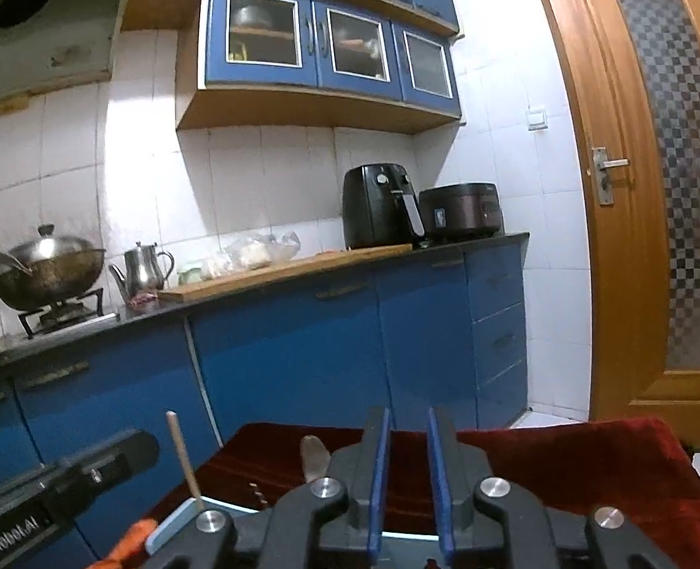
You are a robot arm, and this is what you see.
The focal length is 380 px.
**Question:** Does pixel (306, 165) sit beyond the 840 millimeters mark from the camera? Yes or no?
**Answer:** yes

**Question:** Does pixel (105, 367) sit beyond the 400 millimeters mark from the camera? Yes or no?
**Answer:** yes

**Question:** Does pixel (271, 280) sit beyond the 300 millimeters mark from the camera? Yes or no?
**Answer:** yes

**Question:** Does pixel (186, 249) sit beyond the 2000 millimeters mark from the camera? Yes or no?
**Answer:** no

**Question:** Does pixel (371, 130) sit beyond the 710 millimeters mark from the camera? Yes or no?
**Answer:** yes

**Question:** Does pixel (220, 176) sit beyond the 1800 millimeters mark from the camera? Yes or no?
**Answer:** no

